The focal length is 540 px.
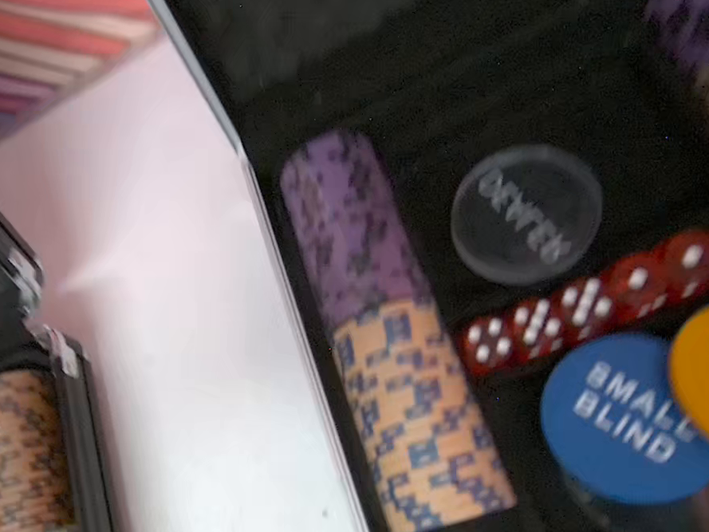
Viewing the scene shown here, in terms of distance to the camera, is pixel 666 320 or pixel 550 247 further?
pixel 550 247

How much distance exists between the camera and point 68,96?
1.098 ft

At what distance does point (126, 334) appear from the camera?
0.254m

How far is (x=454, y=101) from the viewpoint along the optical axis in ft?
0.786

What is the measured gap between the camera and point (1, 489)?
0.187 metres

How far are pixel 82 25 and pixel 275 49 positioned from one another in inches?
7.72

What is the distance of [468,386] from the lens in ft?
0.627

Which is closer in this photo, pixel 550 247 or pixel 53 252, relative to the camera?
pixel 550 247

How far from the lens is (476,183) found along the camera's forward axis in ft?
0.795

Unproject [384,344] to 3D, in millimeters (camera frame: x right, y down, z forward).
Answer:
(9, 26, 188)

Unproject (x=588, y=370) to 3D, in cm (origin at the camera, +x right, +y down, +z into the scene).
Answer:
(7.4, 3.4, 19.8)

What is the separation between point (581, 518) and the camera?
0.193 metres

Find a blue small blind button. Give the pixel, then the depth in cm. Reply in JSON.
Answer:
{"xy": [627, 419], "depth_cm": 19.1}

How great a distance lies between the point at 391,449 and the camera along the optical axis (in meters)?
0.177

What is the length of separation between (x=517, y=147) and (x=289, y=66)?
0.097 metres

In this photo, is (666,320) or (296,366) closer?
(666,320)

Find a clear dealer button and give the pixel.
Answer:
[525,212]

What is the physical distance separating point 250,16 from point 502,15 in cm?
9.6

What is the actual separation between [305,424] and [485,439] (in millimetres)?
76
